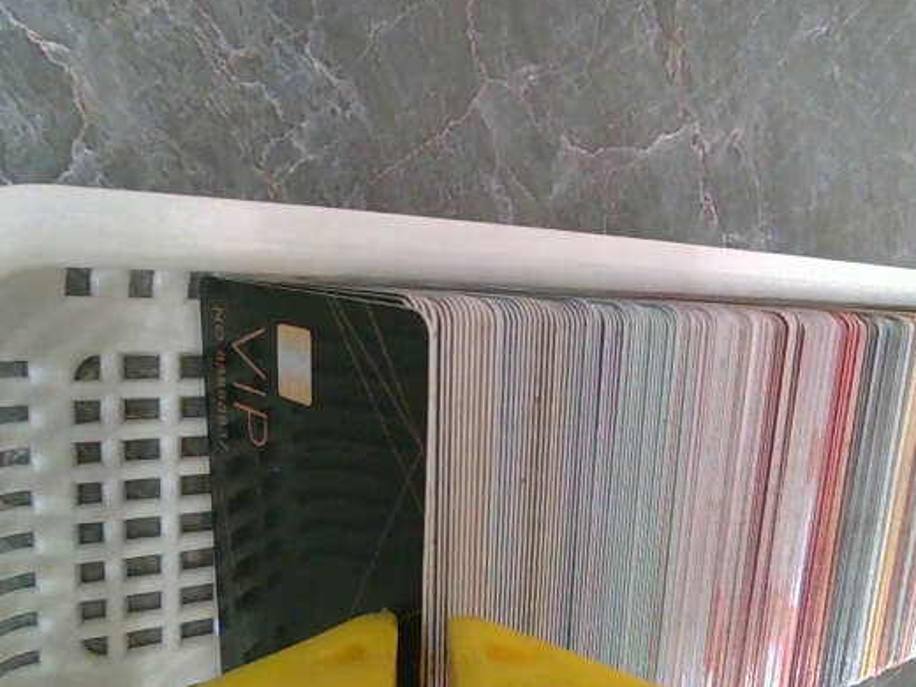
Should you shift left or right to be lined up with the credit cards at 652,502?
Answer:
Right.
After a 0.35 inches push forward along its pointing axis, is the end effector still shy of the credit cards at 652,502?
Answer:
Yes.
